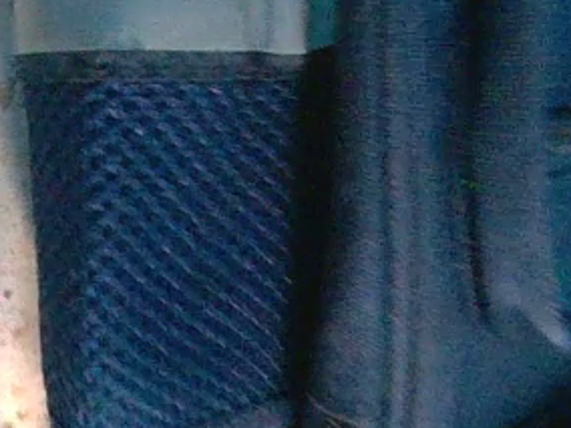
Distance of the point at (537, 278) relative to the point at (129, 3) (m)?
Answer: approx. 0.079 m
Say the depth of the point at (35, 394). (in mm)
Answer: approx. 152 mm
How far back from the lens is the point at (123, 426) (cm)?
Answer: approx. 12.2 cm
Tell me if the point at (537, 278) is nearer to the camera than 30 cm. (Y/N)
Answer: Y
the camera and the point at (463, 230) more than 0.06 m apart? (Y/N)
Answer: Y
